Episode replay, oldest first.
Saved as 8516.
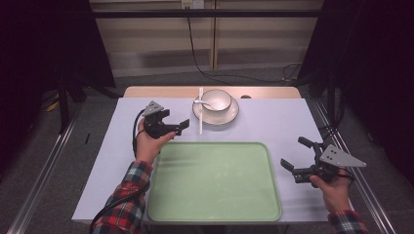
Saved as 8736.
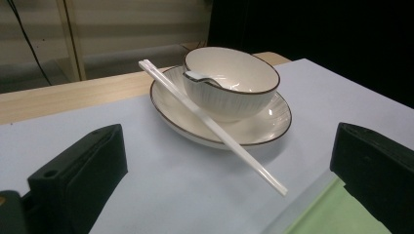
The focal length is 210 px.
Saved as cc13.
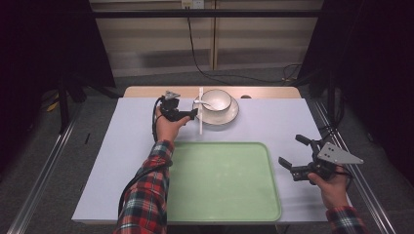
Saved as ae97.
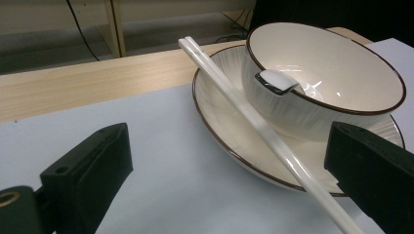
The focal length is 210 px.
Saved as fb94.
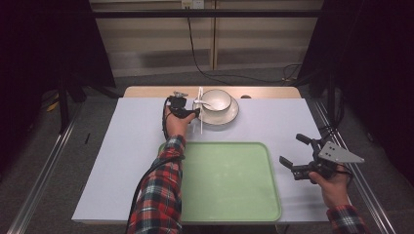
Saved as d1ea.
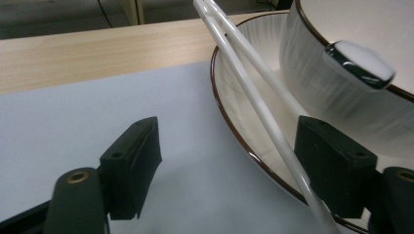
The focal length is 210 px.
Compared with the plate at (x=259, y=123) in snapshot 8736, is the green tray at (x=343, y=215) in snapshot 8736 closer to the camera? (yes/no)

Yes.

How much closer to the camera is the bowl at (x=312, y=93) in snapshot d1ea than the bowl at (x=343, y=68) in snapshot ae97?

87 mm.

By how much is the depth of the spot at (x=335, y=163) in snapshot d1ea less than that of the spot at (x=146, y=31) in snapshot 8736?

1399 mm.

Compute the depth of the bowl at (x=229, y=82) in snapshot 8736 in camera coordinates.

287 mm.

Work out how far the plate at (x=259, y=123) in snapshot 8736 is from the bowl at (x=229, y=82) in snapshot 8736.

67 mm.

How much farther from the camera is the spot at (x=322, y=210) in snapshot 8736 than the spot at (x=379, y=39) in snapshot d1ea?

60 mm.

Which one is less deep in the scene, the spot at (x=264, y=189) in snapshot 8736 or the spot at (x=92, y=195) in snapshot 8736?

The spot at (x=92, y=195) in snapshot 8736.

